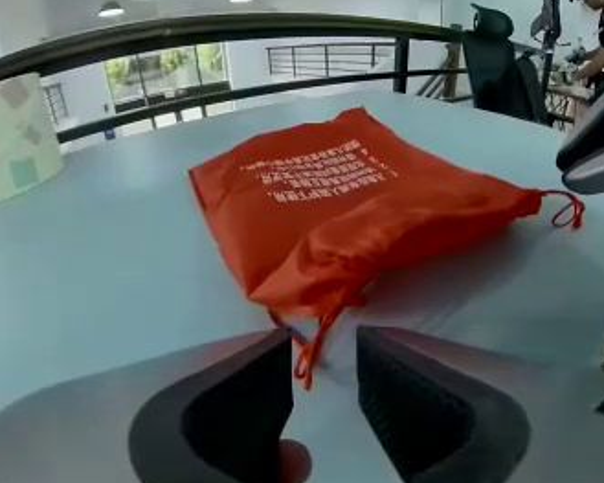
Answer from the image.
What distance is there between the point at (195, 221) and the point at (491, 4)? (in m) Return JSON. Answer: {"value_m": 5.475}
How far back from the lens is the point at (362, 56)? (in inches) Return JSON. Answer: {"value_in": 173.1}
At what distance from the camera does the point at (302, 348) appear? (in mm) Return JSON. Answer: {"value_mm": 153}
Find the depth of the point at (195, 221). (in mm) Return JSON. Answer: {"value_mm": 262}
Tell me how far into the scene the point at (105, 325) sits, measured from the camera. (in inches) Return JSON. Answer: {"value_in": 6.7}
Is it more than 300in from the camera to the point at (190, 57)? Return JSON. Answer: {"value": false}
